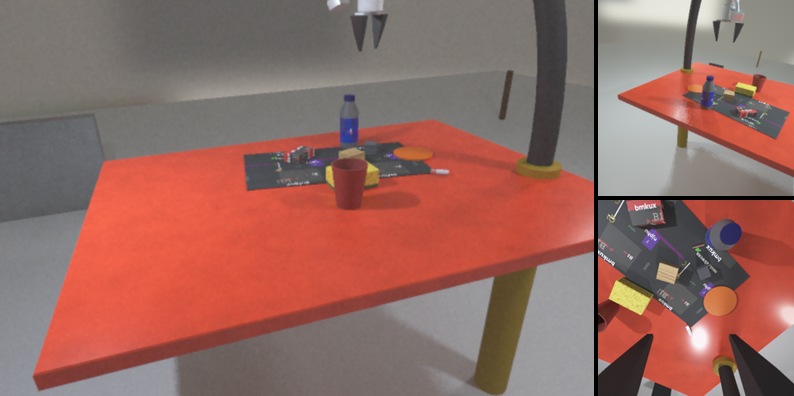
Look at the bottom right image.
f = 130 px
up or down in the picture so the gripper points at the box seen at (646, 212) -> Up.
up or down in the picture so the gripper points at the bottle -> Up.
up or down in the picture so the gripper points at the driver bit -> Up.
